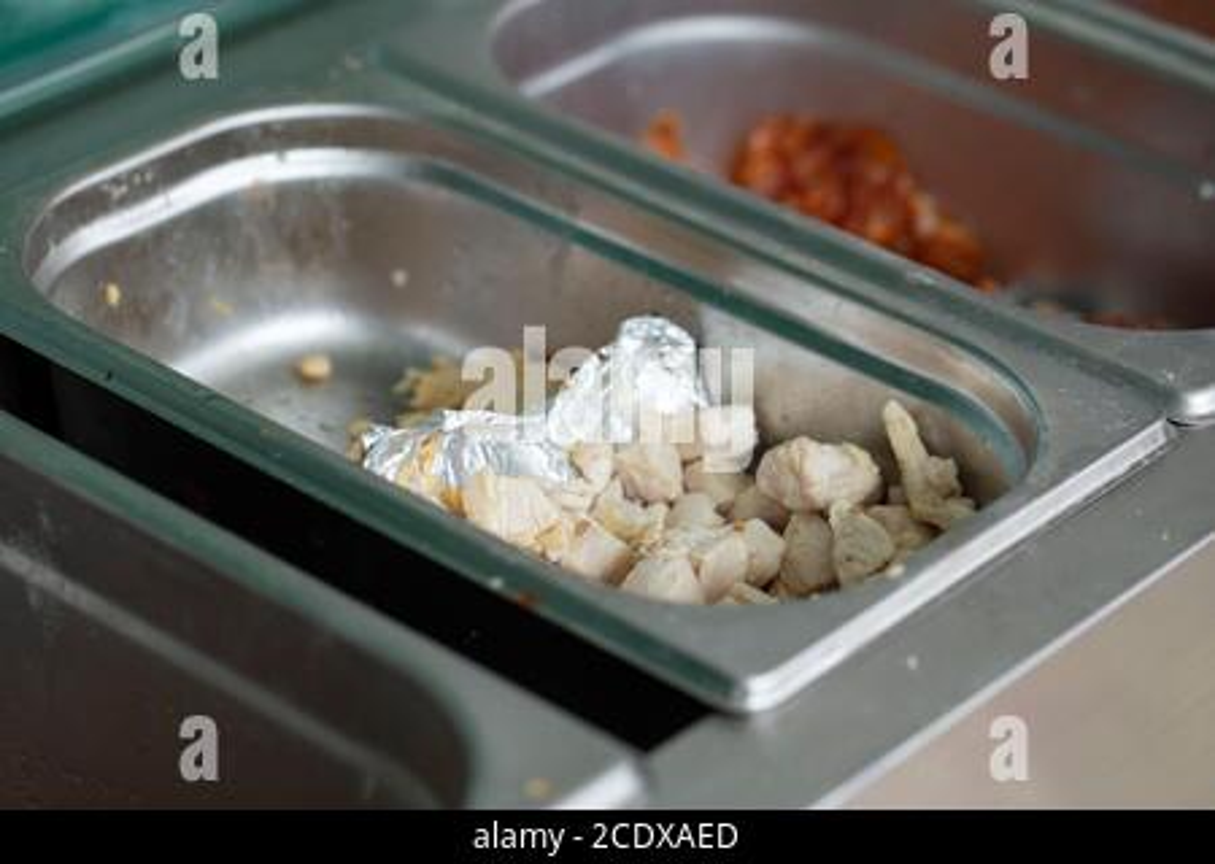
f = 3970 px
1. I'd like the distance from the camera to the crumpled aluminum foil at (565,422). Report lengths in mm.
1199 mm
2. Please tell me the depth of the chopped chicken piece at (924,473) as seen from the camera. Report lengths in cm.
115.5 cm
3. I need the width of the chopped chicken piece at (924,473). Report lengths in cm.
1.6 cm
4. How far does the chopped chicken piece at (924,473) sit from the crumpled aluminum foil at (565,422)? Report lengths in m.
0.115 m
